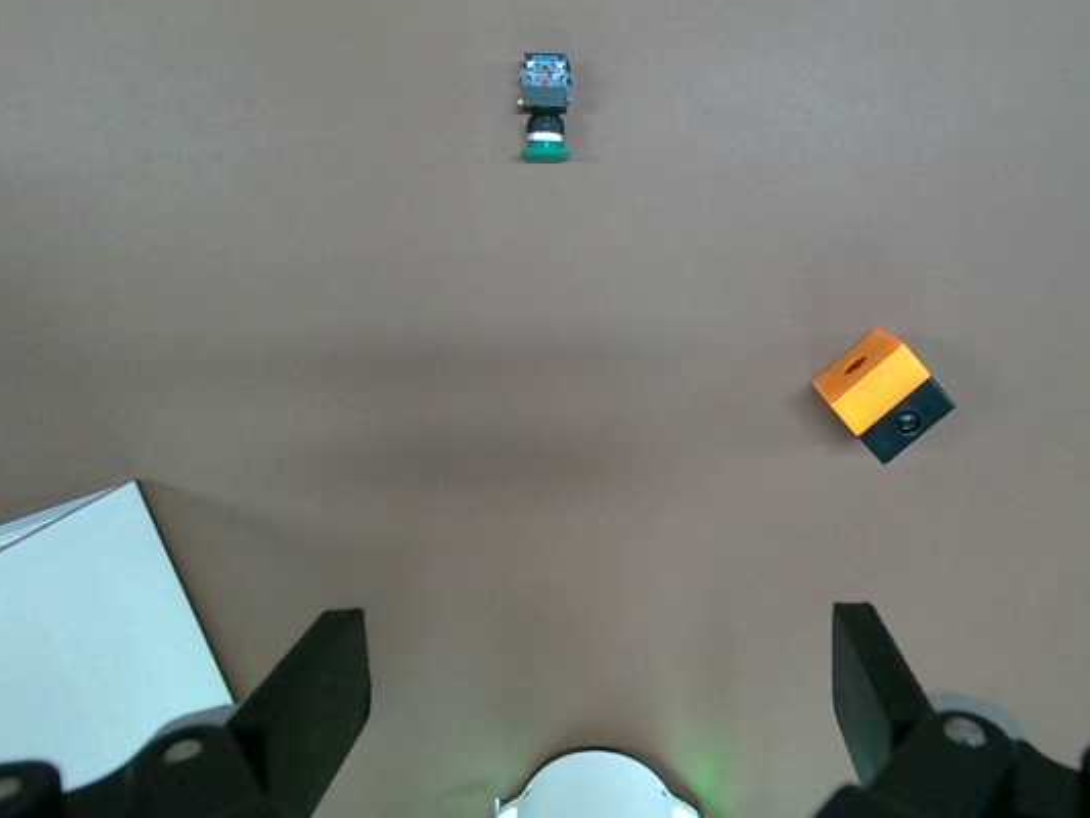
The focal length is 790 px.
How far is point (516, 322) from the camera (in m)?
0.655
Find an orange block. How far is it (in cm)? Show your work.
Location: (864, 387)
Edge pixels: (834, 411), (909, 347)
Size in pixels = sqrt((909 - 834)^2 + (411 - 347)^2) = 99 px
Actual size: about 7.2 cm
Depth = focal length * actual size / size in pixels = 790 * 7.2 / 99 = 57.5 cm
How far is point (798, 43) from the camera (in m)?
0.618
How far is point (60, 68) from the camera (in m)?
0.623
